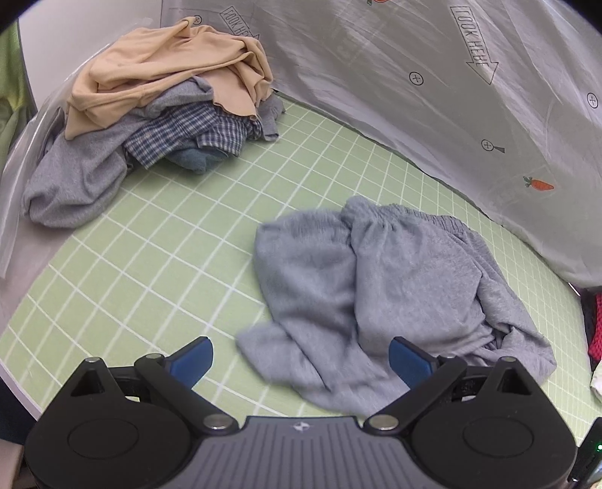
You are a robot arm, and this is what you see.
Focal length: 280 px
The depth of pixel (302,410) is 24.8 centimeters.
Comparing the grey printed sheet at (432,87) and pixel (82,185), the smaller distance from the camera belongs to pixel (82,185).
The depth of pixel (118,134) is 26.3 centimeters.
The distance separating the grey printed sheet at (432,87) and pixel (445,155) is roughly 15.2 centimeters.
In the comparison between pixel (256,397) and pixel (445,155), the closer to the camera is pixel (256,397).
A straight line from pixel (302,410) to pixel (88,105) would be 41.6 centimeters long.
